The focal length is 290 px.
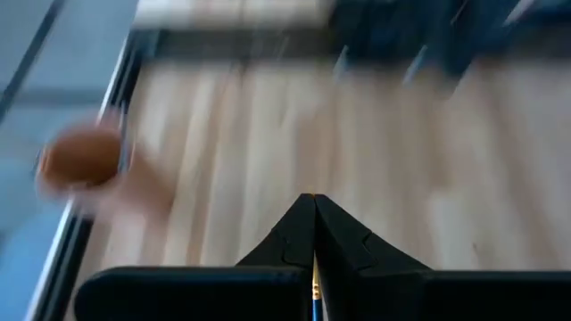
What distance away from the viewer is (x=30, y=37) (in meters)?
1.683

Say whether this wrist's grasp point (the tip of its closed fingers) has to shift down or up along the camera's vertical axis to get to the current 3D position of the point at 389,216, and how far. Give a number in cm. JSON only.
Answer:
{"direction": "down", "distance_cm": 4.2}

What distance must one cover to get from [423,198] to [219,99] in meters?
0.295

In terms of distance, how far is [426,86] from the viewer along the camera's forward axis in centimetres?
39.6

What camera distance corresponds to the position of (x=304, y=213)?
0.087m

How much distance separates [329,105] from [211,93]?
0.169m

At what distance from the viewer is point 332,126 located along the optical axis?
38.0cm

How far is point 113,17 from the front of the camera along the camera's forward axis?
1714 millimetres

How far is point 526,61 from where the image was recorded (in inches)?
15.93

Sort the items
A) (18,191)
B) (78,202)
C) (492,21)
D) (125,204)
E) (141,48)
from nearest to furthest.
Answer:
1. (78,202)
2. (125,204)
3. (492,21)
4. (141,48)
5. (18,191)

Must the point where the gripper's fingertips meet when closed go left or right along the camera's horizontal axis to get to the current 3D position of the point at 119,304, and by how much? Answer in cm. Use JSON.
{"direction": "left", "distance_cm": 3.1}

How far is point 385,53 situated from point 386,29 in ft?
0.101

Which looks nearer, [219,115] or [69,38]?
[219,115]

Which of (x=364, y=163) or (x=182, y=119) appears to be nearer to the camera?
(x=364, y=163)

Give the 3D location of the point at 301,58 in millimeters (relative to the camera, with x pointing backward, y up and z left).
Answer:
(-427, 154, -20)

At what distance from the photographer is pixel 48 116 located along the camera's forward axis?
4.746 feet

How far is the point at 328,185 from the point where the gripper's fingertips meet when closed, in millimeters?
243

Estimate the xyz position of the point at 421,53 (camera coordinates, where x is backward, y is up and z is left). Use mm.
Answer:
(-414, 158, -194)

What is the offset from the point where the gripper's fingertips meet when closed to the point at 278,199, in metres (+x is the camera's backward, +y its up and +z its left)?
(-0.236, -0.025, 0.020)

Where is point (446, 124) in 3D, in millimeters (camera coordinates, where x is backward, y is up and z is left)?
(-372, 50, -206)

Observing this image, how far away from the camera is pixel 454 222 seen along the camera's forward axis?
0.323 metres

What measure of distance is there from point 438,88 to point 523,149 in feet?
0.415

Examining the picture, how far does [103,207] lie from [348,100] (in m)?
0.310

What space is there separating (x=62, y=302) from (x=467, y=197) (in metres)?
0.462

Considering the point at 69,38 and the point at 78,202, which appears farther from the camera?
the point at 69,38

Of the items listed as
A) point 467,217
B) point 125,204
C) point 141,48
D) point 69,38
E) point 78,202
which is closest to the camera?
point 78,202

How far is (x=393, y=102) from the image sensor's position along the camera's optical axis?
0.389 m
